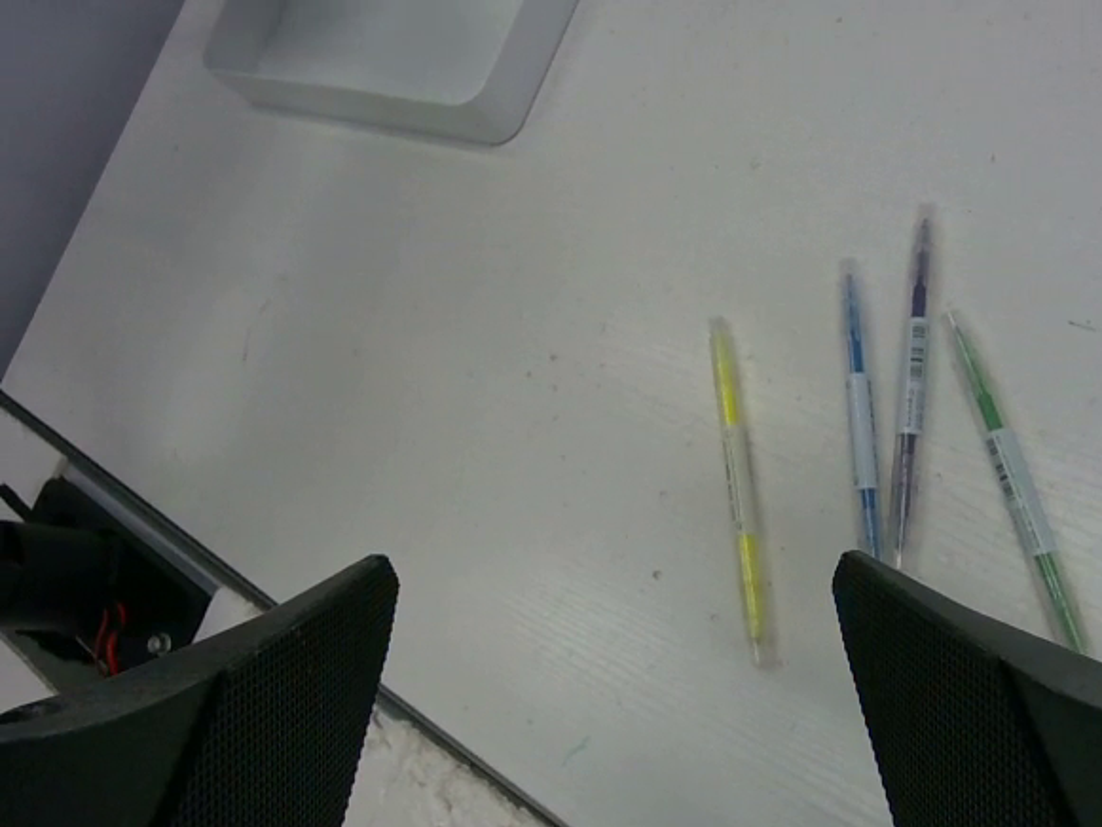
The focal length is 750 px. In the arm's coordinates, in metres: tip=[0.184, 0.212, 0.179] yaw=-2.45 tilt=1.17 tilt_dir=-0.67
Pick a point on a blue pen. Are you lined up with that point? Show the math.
Blue pen: at (860, 408)
Spot straight below the gripper: (800, 605)
Offset right in the image ≈ 0.030 m
Offset up in the image ≈ 0.077 m
Image right, in the arm's axes = (cos(yaw), sin(yaw)) = (cos(-2.45), sin(-2.45)) = (-0.770, -0.638)
Image up, in the arm's axes = (-sin(yaw), cos(yaw)) = (0.638, -0.770)
Move = offset right × image right + offset up × image up = 0.030 × (-0.770, -0.638) + 0.077 × (0.638, -0.770) = (0.026, -0.078) m
Goal = tip + move = (0.184, 0.212) + (0.026, -0.078) = (0.210, 0.134) m
Length of the move = √(0.026² + (-0.078)²) = 0.082 m
Lined up (within 0.02 m)? 0.082 ≥ 0.02, so no
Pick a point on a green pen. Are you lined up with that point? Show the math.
Green pen: at (1006, 465)
Spot straight below the gripper: (800, 605)
Offset right in the image ≈ 0.080 m
Offset up in the image ≈ 0.048 m
Image right, in the arm's axes = (cos(yaw), sin(yaw)) = (cos(-2.45), sin(-2.45)) = (-0.770, -0.638)
Image up, in the arm's axes = (-sin(yaw), cos(yaw)) = (0.638, -0.770)
Move = offset right × image right + offset up × image up = 0.080 × (-0.770, -0.638) + 0.048 × (0.638, -0.770) = (-0.031, -0.088) m
Goal = tip + move = (0.184, 0.212) + (-0.031, -0.088) = (0.153, 0.124) m
Length of the move = √((-0.031)² + (-0.088)²) = 0.093 m
Lined up (within 0.02 m)? 0.093 ≥ 0.02, so no
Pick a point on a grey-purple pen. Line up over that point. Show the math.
Grey-purple pen: at (911, 378)
Spot straight below the gripper: (800, 605)
Offset right in the image ≈ 0.050 m
Offset up in the image ≈ 0.086 m
Image right, in the arm's axes = (cos(yaw), sin(yaw)) = (cos(-2.45), sin(-2.45)) = (-0.770, -0.638)
Image up, in the arm's axes = (-sin(yaw), cos(yaw)) = (0.638, -0.770)
Move = offset right × image right + offset up × image up = 0.050 × (-0.770, -0.638) + 0.086 × (0.638, -0.770) = (0.016, -0.098) m
Goal = tip + move = (0.184, 0.212) + (0.016, -0.098) = (0.200, 0.114) m
Length of the move = √(0.016² + (-0.098)²) = 0.099 m
Lined up already (within 0.02 m)? 0.099 ≥ 0.02, so no
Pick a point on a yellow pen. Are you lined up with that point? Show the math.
Yellow pen: at (740, 484)
Spot straight below the gripper: (800, 605)
Offset right in the image ≈ -0.022 m
Offset up in the image ≈ 0.051 m
Image right, in the arm's axes = (cos(yaw), sin(yaw)) = (cos(-2.45), sin(-2.45)) = (-0.770, -0.638)
Image up, in the arm's axes = (-sin(yaw), cos(yaw)) = (0.638, -0.770)
Move = offset right × image right + offset up × image up = -0.022 × (-0.770, -0.638) + 0.051 × (0.638, -0.770) = (0.049, -0.025) m
Goal = tip + move = (0.184, 0.212) + (0.049, -0.025) = (0.233, 0.187) m
Length of the move = √(0.049² + (-0.025)²) = 0.055 m
Lined up (within 0.02 m)? 0.055 ≥ 0.02, so no
